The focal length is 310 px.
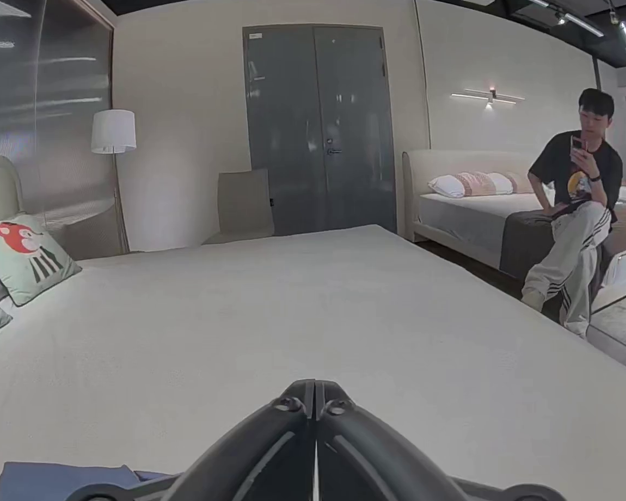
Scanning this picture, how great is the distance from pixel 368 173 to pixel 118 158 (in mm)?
2528

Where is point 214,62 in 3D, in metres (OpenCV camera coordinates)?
(-0.967, -1.803, 2.542)

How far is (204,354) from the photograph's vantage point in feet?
1.72

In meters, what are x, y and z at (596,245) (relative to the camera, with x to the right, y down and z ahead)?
(1.285, -0.022, 1.013)

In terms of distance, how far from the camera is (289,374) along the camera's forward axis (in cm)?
45.8

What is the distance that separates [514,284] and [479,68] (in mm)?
2764

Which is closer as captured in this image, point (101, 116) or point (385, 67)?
point (101, 116)

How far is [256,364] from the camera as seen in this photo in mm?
490

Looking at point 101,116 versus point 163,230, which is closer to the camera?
point 101,116

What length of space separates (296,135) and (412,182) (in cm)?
122.0

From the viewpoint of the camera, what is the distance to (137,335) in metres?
0.59

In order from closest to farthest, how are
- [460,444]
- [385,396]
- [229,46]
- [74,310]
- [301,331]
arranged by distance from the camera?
[460,444], [385,396], [301,331], [74,310], [229,46]

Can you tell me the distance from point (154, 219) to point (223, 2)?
2.31 metres

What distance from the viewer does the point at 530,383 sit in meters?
0.35

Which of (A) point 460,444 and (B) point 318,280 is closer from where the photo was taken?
(A) point 460,444

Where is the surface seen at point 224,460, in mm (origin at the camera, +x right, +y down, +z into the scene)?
(-22, 52, 63)

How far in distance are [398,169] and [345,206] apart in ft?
2.27

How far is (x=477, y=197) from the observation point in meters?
2.45

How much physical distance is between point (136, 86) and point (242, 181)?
5.688ft

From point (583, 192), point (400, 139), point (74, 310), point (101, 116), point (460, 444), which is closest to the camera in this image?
point (460, 444)

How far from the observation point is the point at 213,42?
248.4cm

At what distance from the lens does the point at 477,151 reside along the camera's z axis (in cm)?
296.1

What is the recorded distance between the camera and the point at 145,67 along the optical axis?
95.76 inches
